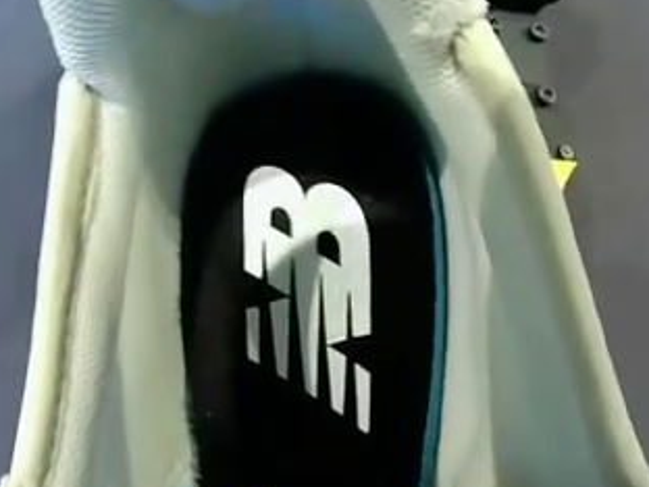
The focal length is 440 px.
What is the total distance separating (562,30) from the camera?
5.62 inches

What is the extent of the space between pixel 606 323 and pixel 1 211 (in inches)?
9.70

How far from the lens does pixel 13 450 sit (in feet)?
0.46

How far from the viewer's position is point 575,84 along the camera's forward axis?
0.14 m

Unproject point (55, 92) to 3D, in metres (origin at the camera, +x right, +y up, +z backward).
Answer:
(-0.124, 0.076, -0.168)

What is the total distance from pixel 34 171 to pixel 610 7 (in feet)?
0.85

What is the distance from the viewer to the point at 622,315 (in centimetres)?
12.0

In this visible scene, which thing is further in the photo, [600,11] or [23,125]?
[23,125]

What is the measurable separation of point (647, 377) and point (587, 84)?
0.359ft

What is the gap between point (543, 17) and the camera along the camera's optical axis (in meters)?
0.14

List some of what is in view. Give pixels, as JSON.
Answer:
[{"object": "black insole", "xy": [310, 296]}]

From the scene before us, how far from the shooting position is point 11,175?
0.16 metres

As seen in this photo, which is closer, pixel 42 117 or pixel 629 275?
pixel 629 275

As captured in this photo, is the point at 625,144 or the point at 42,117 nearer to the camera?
the point at 625,144

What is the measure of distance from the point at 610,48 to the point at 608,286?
10.0cm

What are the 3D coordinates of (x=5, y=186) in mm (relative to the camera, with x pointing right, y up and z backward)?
(-146, 35, -163)

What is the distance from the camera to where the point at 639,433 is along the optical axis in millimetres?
111

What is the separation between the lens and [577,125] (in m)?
0.13
